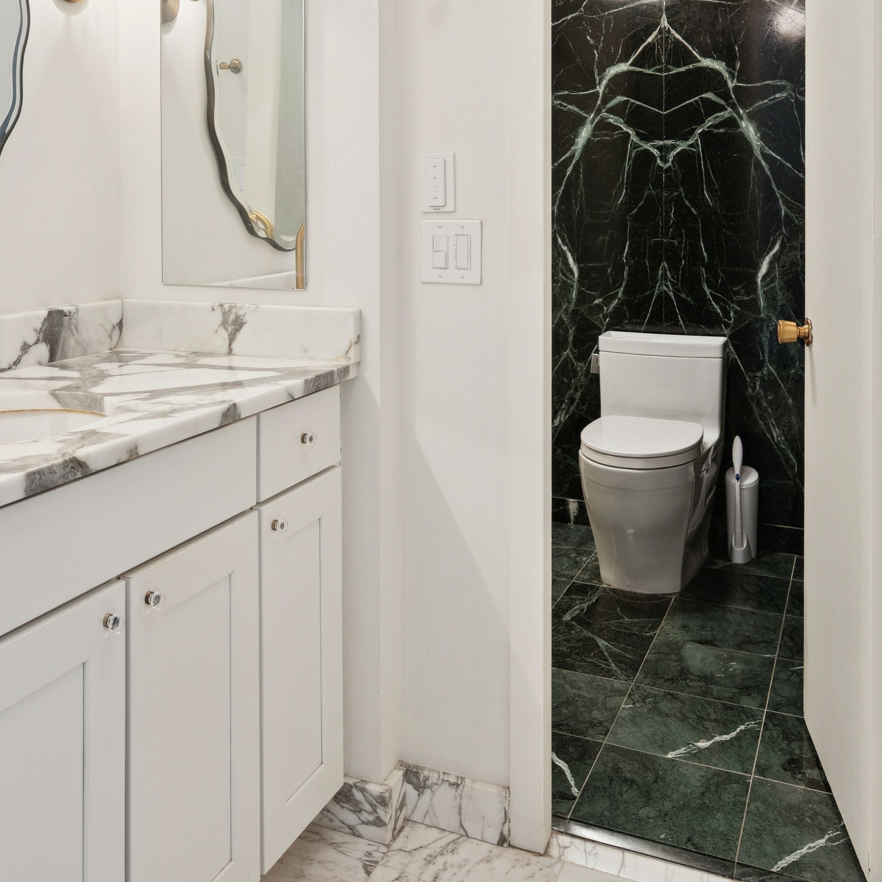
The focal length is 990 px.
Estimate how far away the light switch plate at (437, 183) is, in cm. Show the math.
Edges: (436, 153), (438, 212)
True size ~ 11.6 cm
Size in pixels = sqrt((438 - 436)**2 + (212 - 153)**2) = 59 px
Distance = focal length * true size / size in pixels = 990 * 11.6 / 59 = 194.6 cm
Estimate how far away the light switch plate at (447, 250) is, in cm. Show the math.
Edges: (451, 217), (451, 284)
True size ~ 13.0 cm
Size in pixels = 284 - 217 = 67 px
Distance = focal length * true size / size in pixels = 990 * 13.0 / 67 = 192.1 cm
